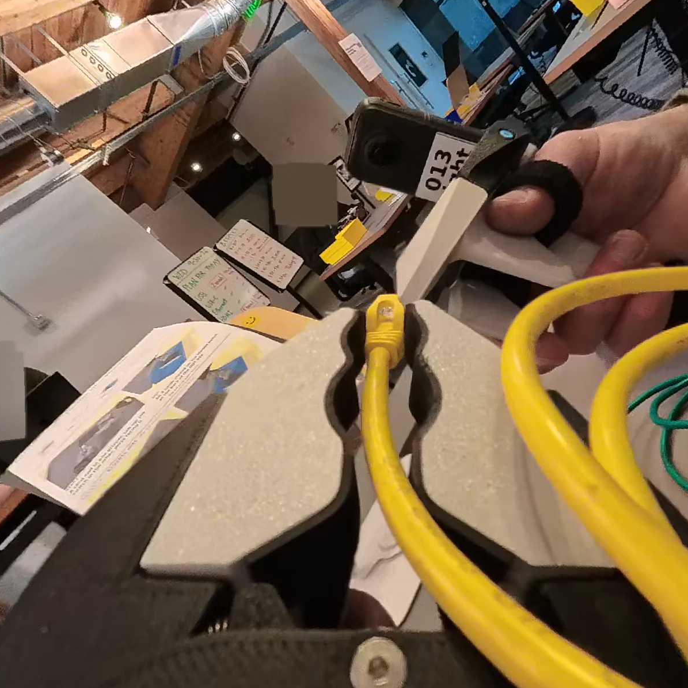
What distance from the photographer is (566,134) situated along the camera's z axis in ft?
0.67

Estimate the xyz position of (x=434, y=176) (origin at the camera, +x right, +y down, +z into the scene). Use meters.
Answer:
(0.056, -0.099, 0.271)

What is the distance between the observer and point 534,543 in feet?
0.21

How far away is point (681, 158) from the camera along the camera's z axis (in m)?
0.21

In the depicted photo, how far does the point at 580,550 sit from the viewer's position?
62 mm

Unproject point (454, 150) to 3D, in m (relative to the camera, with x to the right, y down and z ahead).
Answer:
(0.065, -0.110, 0.260)

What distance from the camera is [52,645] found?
5.8cm

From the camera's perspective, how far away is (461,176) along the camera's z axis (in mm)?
174

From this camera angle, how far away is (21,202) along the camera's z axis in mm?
4328

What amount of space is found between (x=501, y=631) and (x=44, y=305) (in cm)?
509.3

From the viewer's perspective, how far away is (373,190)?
2.92 meters

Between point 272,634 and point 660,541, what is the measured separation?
47 mm

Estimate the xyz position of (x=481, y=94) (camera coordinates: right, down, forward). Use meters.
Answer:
(1.108, -1.947, 3.552)

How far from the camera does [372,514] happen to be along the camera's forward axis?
2.116ft
